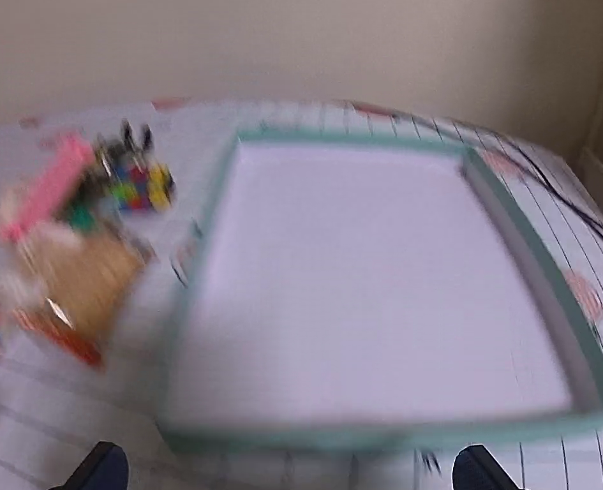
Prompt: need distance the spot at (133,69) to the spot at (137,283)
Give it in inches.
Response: about 20.8 inches

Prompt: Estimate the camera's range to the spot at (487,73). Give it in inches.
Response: about 19.8 inches

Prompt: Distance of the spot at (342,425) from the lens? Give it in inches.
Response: about 6.7 inches

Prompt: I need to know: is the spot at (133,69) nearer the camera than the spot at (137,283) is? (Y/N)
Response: N

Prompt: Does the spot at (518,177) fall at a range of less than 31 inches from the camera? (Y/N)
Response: Y

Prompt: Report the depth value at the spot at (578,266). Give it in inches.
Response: about 11.1 inches

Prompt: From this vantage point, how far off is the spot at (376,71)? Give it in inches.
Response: about 21.6 inches

